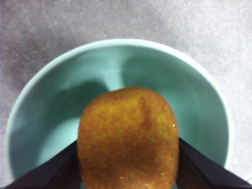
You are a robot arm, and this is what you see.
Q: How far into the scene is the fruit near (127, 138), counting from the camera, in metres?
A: That's 0.083 m.
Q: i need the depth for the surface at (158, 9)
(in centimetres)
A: I'd say 13.5 cm.
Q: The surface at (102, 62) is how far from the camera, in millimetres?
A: Around 118 mm.
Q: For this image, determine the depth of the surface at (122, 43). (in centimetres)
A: The surface at (122, 43) sits about 8.7 cm away.
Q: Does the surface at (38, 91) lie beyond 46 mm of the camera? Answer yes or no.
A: Yes
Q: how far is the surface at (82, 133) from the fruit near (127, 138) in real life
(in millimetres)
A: roughly 23 mm
